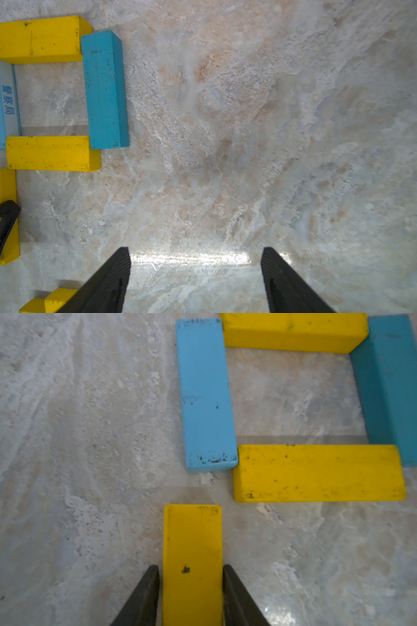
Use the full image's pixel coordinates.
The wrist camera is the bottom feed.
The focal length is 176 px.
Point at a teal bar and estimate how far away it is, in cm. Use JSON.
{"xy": [399, 394], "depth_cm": 10.4}
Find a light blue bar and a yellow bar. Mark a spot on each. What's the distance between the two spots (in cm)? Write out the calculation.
Light blue bar: pixel (205, 394), depth ≈ 10.0 cm
Yellow bar: pixel (318, 473), depth ≈ 9.5 cm
Difference across the image ≈ 7.4 cm
Depth difference = 10.0 − 9.5 = 0.5 cm
Straight-line distance = √(difference across the image² + depth difference²) = √(7.4² + 0.5²) = 7.4 cm
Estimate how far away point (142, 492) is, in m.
0.105
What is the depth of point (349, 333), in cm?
10.8
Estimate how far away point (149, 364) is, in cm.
11.7
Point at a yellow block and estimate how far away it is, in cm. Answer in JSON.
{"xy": [192, 534], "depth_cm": 8.1}
